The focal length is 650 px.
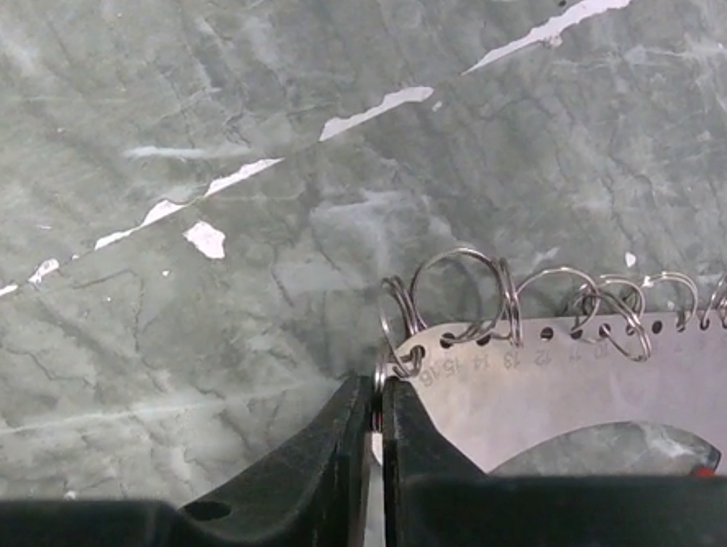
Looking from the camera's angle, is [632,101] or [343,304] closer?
[343,304]

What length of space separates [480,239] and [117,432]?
0.316ft

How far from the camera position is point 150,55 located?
0.13 metres

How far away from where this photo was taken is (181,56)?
0.439 feet

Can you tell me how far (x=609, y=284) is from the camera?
18.5 centimetres

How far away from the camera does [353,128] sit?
0.490ft

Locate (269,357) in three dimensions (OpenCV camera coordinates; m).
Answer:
(-0.021, 0.019, 0.147)

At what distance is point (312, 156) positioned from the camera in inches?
5.76

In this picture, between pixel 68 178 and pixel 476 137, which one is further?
pixel 476 137

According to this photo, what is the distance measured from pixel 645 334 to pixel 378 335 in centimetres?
8.5

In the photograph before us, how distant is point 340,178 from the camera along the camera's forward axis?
149mm

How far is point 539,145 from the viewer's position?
16.9 cm

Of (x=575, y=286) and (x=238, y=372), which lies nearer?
(x=238, y=372)

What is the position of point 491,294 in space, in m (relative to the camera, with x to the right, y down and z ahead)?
(0.034, 0.006, 0.169)

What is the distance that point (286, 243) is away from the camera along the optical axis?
0.15 meters

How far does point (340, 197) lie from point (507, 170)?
4.7cm

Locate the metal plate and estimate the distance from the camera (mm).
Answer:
(586, 391), 181 mm

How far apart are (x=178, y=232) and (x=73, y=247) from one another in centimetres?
2.0
